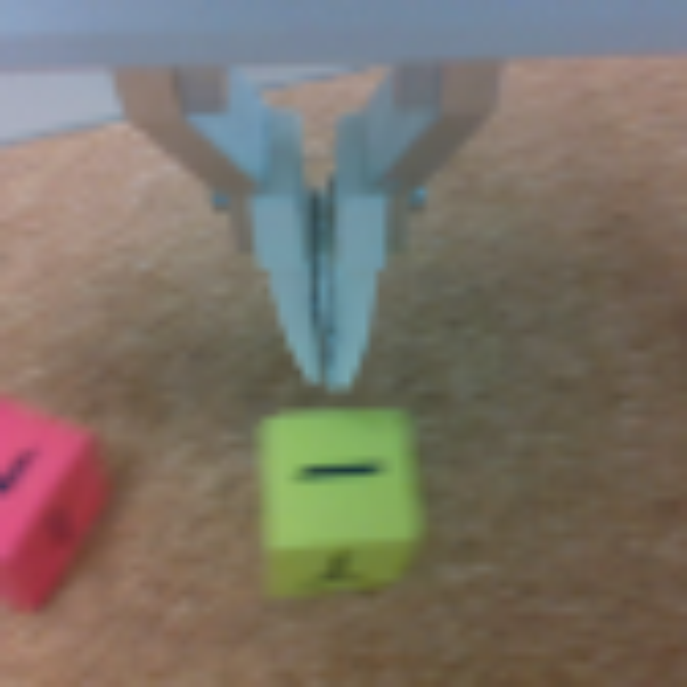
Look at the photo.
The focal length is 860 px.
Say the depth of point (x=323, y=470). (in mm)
208 millimetres
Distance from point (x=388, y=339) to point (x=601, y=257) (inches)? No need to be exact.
3 inches
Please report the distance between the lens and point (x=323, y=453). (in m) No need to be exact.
0.20 metres
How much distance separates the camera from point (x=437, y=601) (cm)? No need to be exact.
22 centimetres
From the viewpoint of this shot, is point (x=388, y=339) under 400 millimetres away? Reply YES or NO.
YES
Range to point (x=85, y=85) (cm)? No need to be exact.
29 centimetres
